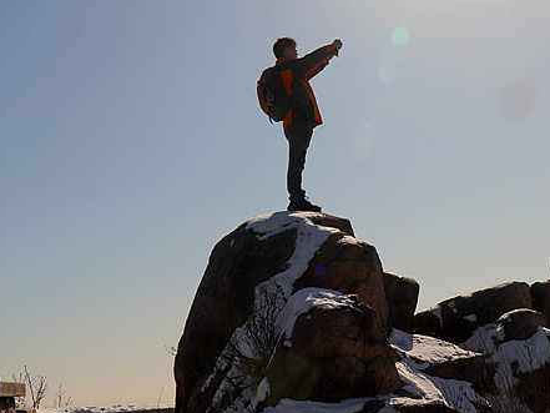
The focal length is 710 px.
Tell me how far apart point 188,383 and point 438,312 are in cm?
414

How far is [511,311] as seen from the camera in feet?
33.8

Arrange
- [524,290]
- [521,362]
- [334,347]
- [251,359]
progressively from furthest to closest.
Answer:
1. [524,290]
2. [521,362]
3. [251,359]
4. [334,347]

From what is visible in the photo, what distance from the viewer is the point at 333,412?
6.18 metres

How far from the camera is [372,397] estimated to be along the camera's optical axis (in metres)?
6.35

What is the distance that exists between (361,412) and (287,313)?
134 centimetres

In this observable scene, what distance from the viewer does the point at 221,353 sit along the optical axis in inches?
345

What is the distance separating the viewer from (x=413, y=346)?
8.69 m

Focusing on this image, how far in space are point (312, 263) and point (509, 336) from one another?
3355mm

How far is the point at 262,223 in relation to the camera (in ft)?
31.5

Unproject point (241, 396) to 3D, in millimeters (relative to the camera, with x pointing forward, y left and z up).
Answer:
(7259, 314, -1882)

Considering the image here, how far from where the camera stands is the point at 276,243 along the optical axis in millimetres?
9124

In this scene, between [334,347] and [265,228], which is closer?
[334,347]

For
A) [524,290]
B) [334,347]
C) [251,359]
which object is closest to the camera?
[334,347]

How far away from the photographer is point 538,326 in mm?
9893

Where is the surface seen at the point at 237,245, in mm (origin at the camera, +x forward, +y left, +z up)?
(9635, 476, -514)

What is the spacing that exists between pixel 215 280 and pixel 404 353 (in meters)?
2.70

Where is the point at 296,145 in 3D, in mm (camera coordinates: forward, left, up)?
(10449, -325, 893)

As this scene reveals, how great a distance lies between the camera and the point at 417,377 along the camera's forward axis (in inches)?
285

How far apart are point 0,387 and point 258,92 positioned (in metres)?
5.23

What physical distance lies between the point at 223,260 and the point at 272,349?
248 cm

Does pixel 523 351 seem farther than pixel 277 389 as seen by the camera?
Yes

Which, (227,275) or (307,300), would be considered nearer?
(307,300)
